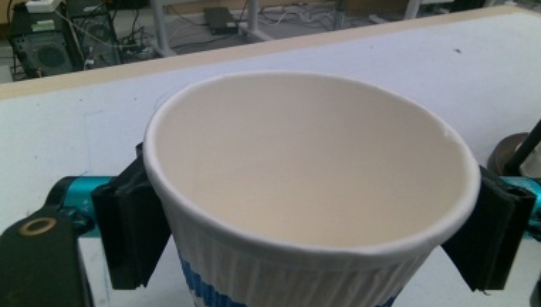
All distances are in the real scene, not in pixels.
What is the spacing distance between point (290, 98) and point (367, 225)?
49mm

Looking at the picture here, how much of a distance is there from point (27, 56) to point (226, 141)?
1.387 meters

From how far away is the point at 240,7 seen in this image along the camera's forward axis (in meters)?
2.388

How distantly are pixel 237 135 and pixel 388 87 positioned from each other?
0.232 metres

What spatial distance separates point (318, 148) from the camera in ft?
0.348

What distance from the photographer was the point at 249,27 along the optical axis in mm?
1923

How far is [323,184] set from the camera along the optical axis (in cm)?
10.5

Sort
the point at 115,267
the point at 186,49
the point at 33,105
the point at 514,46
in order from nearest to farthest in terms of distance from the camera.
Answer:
the point at 115,267
the point at 33,105
the point at 514,46
the point at 186,49

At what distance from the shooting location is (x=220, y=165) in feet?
0.335

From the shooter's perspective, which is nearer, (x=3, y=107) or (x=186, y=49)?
(x=3, y=107)

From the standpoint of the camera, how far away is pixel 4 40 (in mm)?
1814

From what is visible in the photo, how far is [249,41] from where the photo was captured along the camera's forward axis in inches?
76.94

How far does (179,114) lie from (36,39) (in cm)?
136.2

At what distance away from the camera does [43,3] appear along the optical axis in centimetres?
121.5

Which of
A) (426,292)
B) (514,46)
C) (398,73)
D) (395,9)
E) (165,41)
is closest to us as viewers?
(426,292)

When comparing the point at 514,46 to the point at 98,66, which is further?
the point at 98,66

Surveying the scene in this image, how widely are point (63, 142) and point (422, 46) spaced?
387mm

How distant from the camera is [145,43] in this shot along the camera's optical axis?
1.816 m

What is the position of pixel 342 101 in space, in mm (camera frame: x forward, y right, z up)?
(108, 25, 18)

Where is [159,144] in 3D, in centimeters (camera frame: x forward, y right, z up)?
(7.7, -2.8, 0.2)

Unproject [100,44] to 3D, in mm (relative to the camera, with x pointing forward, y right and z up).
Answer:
(1344, -754, 481)

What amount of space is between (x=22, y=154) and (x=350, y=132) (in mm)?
219

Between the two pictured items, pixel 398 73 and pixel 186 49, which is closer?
pixel 398 73
